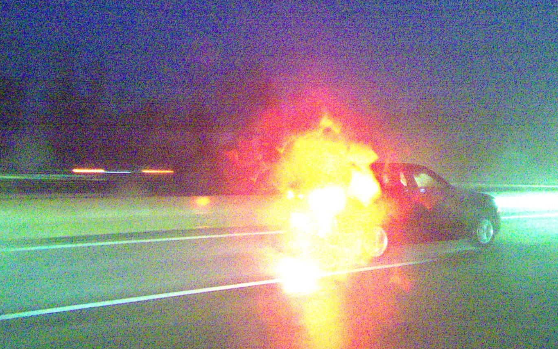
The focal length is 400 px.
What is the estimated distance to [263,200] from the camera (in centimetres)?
557

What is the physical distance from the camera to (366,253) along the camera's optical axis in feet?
22.8

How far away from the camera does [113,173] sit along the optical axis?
37.6 meters

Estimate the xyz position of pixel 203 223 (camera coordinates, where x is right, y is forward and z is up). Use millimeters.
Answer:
(-993, 5479, -630)

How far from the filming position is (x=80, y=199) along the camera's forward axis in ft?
30.7

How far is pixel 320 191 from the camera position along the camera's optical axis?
6116 millimetres

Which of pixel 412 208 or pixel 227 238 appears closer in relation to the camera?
pixel 227 238

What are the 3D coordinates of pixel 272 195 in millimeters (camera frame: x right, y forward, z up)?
(-89, 5884, -286)

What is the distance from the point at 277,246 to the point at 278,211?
0.48 m

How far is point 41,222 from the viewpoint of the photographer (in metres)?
8.97

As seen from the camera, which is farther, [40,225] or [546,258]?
[40,225]

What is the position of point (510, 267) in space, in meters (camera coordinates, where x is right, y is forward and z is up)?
(3.65, 6.06, -1.41)

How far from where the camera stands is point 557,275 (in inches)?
221

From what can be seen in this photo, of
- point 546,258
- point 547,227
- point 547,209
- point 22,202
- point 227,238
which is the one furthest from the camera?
point 547,209

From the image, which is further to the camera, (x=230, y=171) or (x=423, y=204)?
(x=423, y=204)

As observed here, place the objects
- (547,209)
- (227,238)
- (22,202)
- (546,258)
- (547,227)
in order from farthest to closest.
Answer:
(547,209), (547,227), (22,202), (546,258), (227,238)

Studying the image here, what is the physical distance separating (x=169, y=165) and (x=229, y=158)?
37299 mm

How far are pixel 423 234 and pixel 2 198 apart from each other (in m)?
8.41

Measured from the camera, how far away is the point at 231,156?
5.68 meters

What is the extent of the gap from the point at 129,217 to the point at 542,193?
1652 cm

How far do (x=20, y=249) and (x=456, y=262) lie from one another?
784 cm

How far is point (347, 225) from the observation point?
20.8ft

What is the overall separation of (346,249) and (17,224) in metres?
6.82
